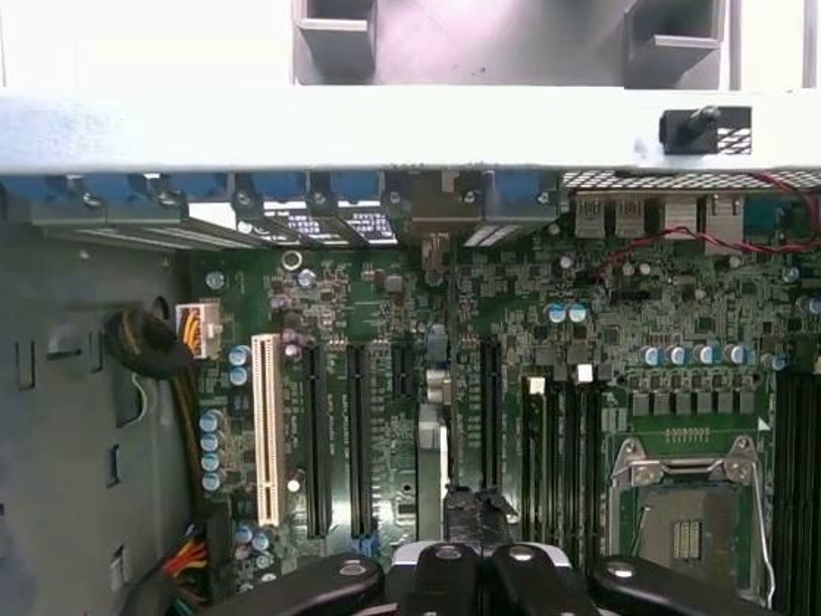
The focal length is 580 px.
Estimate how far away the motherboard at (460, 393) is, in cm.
27.6
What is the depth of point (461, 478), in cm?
27.3
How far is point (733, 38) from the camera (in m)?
0.288
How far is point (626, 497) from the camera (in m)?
0.277
